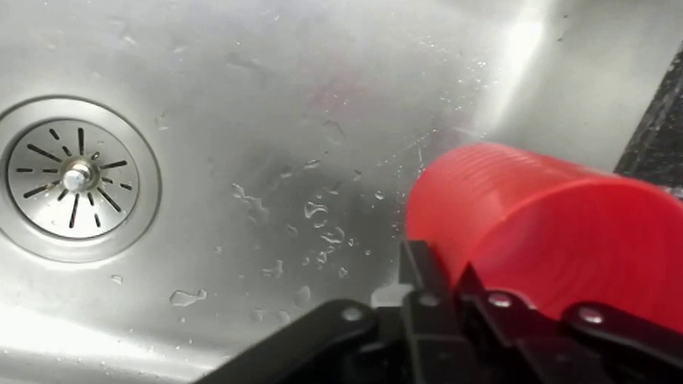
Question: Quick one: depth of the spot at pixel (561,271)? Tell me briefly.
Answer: Roughly 0.20 m from the viewpoint.

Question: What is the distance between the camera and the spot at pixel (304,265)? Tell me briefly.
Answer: I'd estimate 0.42 m.

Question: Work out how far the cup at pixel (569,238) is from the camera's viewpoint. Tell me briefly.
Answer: Depth: 0.20 m.

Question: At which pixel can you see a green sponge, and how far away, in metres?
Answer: The camera can't see the green sponge from here.

